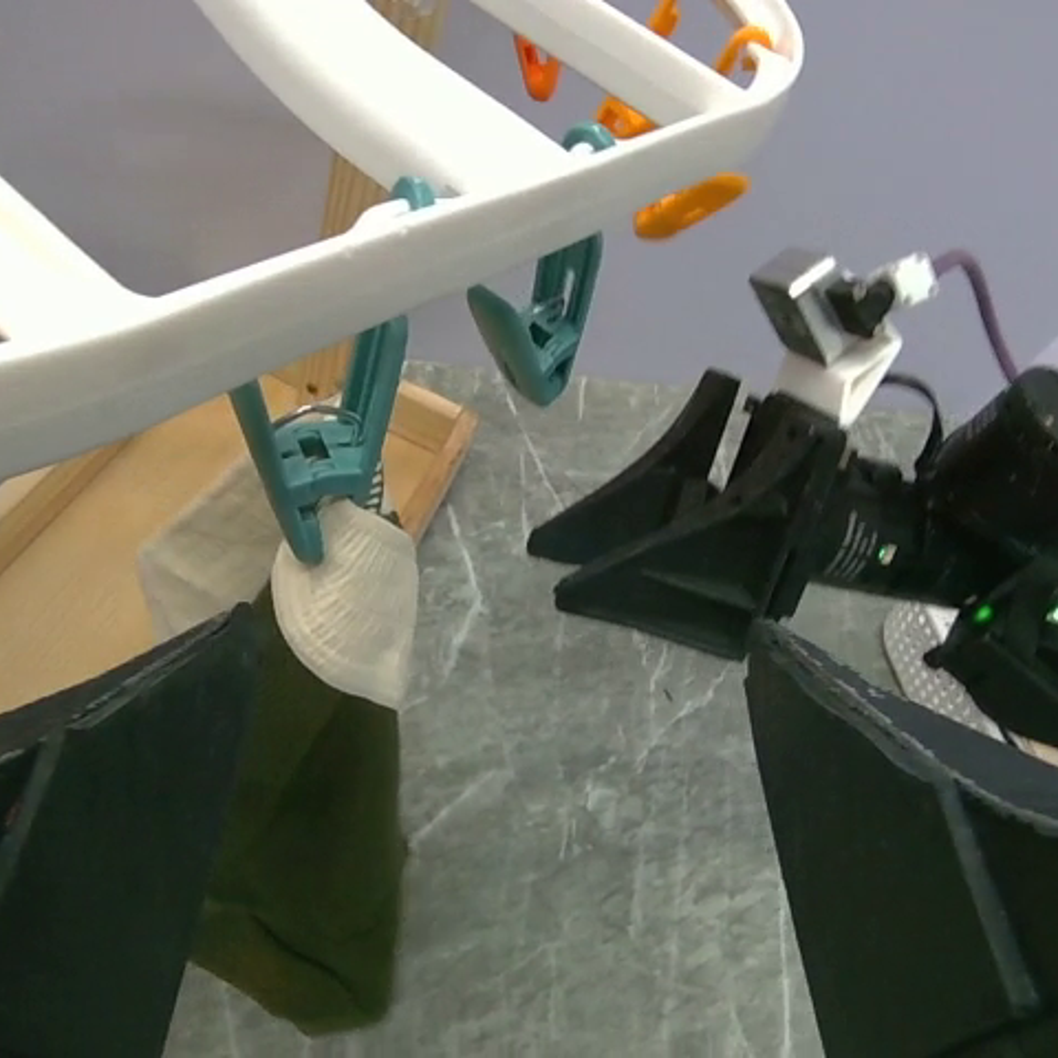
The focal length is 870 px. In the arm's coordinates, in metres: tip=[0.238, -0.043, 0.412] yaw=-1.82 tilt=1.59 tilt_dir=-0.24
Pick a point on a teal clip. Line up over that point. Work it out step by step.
Teal clip: at (547, 347)
Spot straight below the gripper: (280, 1047)
Gap right in the picture ≈ 0.007 m
Gap up in the picture ≈ 0.082 m
Picture right, in the arm's axes = (cos(yaw), sin(yaw)) = (cos(-1.82), sin(-1.82)) = (-0.247, -0.969)
Picture up, in the arm's axes = (-sin(yaw), cos(yaw)) = (0.969, -0.247)
Move = gap right × picture right + gap up × picture up = 0.007 × (-0.247, -0.969) + 0.082 × (0.969, -0.247) = (0.078, -0.027) m
Goal = tip + move = (0.238, -0.043) + (0.078, -0.027) = (0.316, -0.070) m
Length of the move = √(0.078² + (-0.027)²) = 0.083 m
Lined up before the move (within 0.02 m)? 0.083 ≥ 0.02, so no
